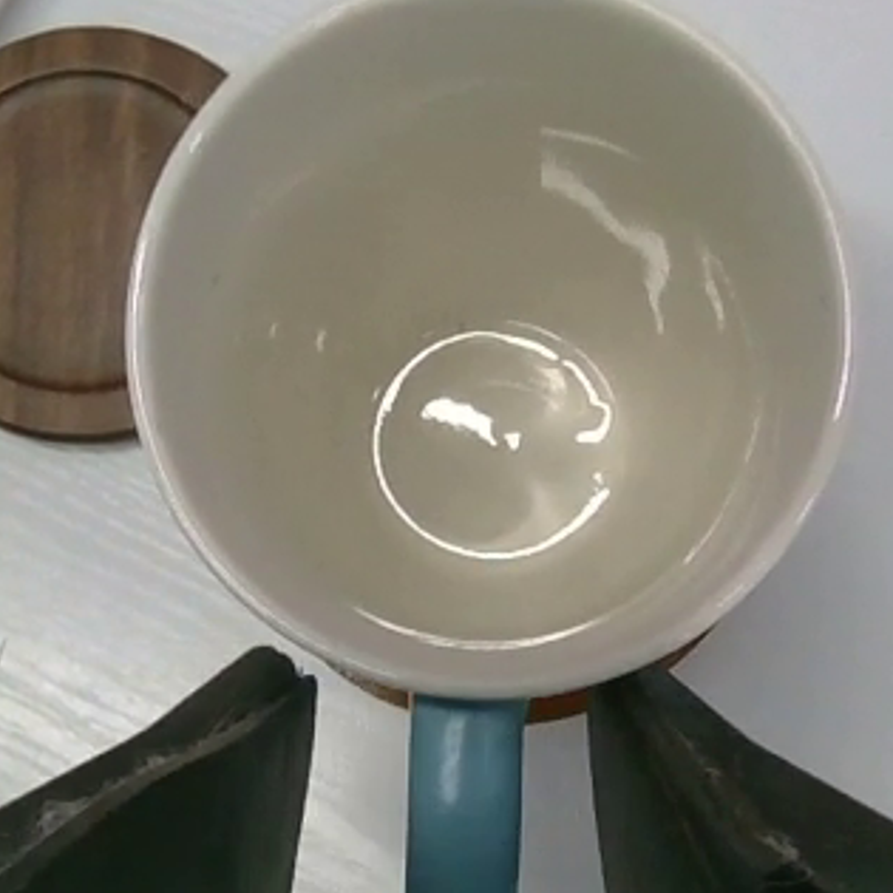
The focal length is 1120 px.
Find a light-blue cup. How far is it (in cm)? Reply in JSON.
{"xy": [489, 310], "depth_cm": 15.2}
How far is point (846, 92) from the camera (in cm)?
23.5
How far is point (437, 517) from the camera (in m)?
0.154
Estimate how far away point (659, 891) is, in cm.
10.4
